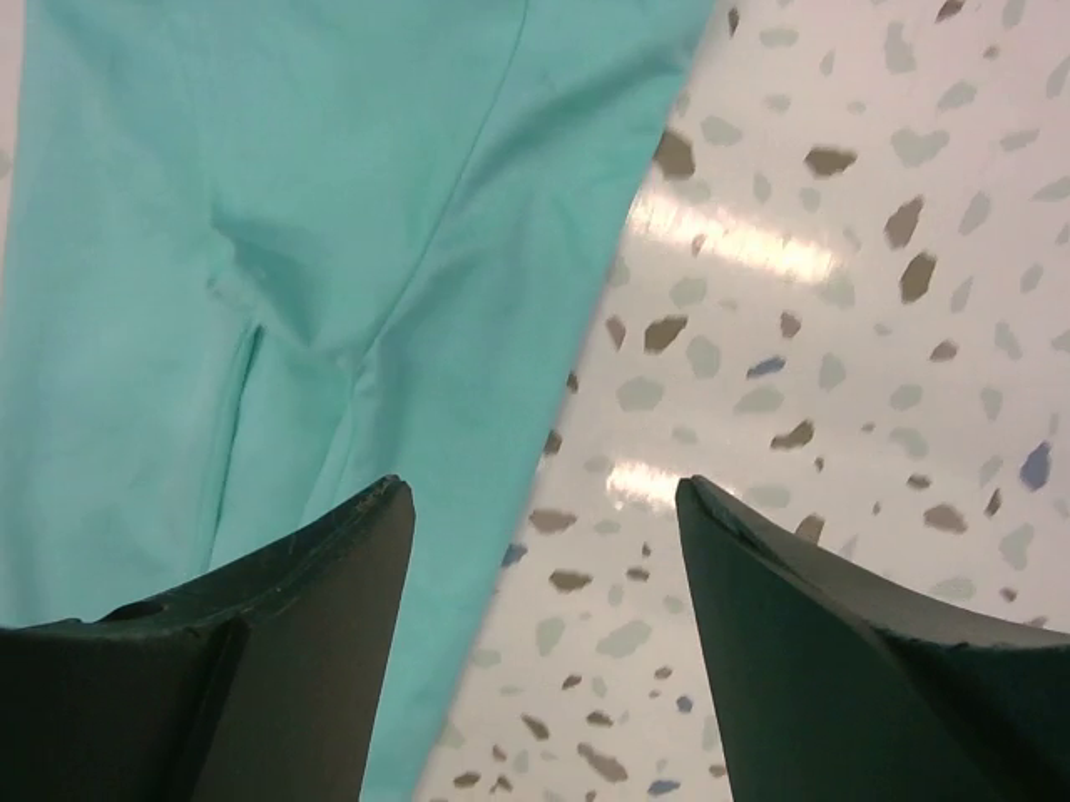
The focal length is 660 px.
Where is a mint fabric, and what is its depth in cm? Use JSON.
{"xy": [313, 229], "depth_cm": 26.2}
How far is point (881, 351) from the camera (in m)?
0.274
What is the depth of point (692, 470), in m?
0.288
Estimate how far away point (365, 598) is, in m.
0.113
